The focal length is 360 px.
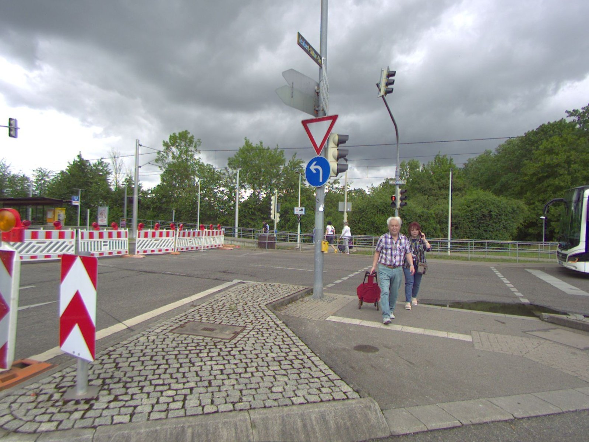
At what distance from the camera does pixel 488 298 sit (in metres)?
7.93

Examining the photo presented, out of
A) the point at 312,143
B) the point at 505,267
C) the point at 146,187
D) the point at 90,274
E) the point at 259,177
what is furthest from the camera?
the point at 146,187

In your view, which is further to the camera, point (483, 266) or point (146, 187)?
point (146, 187)

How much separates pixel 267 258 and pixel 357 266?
3639 mm

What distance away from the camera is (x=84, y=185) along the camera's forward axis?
161ft

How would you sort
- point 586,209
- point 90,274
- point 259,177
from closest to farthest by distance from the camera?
point 90,274 < point 586,209 < point 259,177

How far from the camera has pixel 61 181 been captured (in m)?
49.6

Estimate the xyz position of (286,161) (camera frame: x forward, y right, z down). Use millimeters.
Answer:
(44595, -976, -7017)

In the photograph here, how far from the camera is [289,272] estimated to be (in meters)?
10.7

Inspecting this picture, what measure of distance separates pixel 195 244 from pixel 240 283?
10755mm

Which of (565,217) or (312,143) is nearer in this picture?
(312,143)

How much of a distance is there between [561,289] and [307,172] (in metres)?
6.89

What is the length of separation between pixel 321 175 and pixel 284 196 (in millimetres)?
33161

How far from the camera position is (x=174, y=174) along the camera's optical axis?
50.4 metres

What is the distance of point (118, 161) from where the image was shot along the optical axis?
50627 millimetres

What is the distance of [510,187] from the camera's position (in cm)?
6045

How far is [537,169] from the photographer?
50853 millimetres

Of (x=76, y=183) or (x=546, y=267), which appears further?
(x=76, y=183)

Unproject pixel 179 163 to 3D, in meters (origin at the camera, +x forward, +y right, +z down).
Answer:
(42.70, -13.82, -6.58)

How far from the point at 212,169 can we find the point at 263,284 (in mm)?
35330

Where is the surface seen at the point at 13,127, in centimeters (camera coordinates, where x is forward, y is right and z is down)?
(1855, -1502, -482)

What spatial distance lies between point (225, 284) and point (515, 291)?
6.73m

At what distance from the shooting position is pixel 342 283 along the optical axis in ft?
30.0
